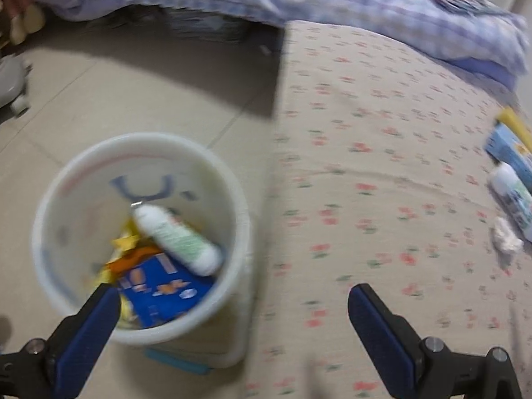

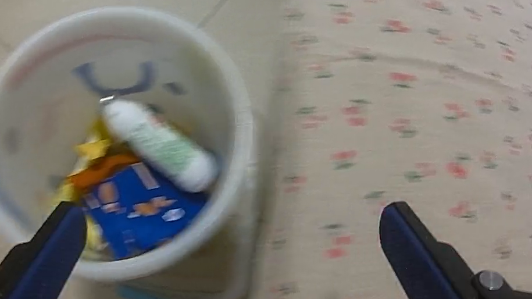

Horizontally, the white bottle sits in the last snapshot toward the left.
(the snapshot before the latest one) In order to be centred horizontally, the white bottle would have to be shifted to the right.
